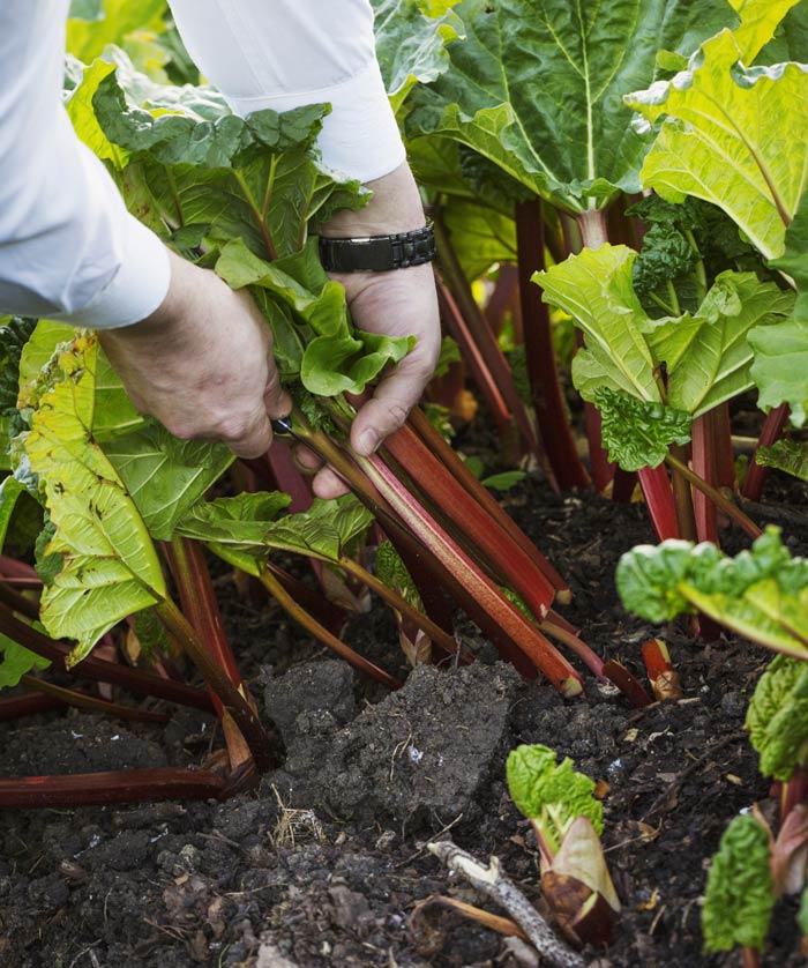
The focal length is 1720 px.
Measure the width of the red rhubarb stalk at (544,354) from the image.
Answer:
2.1cm
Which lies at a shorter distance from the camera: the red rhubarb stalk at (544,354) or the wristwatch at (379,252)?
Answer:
the wristwatch
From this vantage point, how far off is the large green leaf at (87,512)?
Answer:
100.7cm
